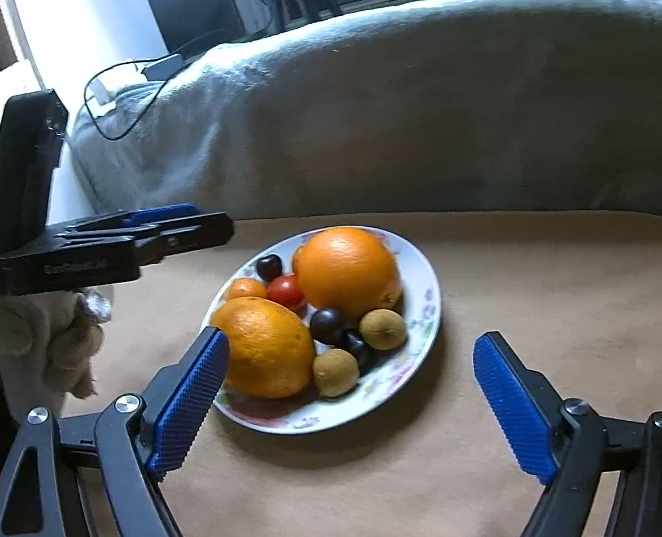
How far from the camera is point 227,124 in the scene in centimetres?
28.7

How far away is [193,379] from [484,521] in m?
0.154

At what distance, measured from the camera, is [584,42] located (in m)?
0.142

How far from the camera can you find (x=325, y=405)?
0.637 feet

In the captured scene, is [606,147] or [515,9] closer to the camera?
[515,9]

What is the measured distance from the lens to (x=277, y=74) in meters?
0.246

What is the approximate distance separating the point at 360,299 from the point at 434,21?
0.191m

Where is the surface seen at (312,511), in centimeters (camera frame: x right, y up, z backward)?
(-1.2, -13.8, -16.1)

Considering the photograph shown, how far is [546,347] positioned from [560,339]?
0.011 metres

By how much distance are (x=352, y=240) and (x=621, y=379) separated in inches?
7.75

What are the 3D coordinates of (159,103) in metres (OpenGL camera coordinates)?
(-0.194, 0.178, -0.320)

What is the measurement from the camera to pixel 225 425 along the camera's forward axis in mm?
222

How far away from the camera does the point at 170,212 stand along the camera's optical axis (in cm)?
24.2

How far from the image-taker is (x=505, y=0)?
0.505 feet

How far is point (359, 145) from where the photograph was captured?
26.9 centimetres

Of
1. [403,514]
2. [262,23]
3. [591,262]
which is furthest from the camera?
[262,23]

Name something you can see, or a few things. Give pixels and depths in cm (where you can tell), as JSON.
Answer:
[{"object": "plate", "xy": [426, 324], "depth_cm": 20.3}, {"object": "cable", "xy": [104, 135]}]

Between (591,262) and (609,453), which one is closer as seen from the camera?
(609,453)
